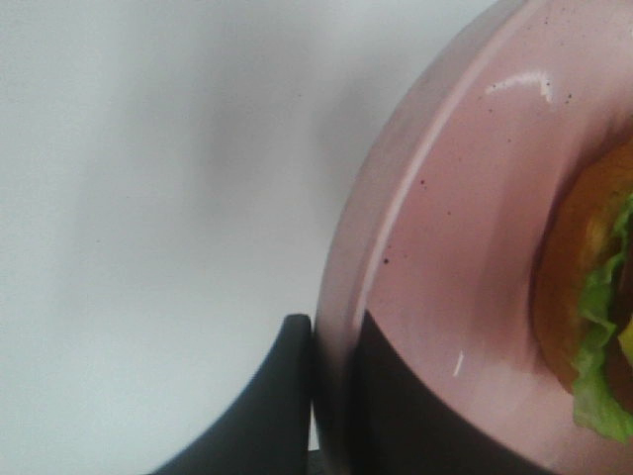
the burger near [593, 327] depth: 13cm.
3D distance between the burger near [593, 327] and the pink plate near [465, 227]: 4cm.
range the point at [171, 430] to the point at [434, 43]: 23cm.
